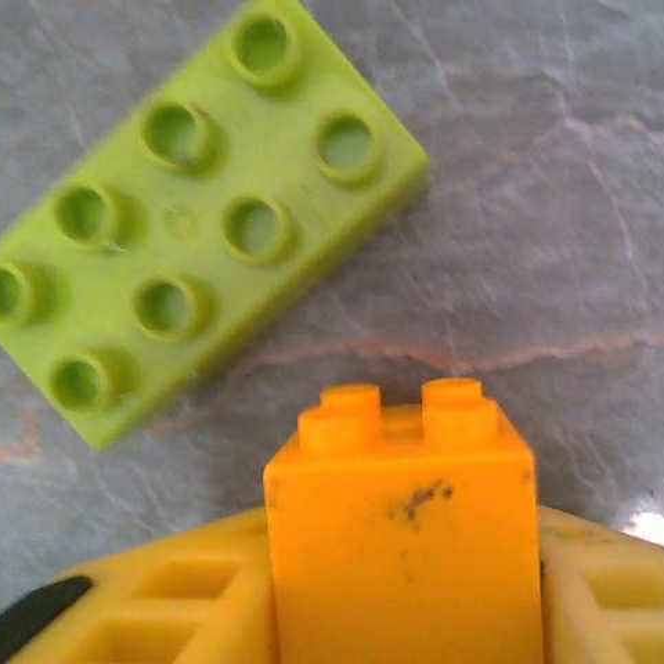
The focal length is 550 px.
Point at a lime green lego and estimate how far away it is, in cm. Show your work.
Position in the image: (264, 159)
Edges: (20, 367), (360, 76)
Size in the image = sqrt((360 - 20)**2 + (367 - 76)**2) = 448 px
Physical size ~ 6.3 cm
Distance = focal length * physical size / size in the image = 550 * 6.3 / 448 = 7.7 cm
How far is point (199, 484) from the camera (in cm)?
9.7
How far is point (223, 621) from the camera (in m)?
0.061
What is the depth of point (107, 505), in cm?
9.8
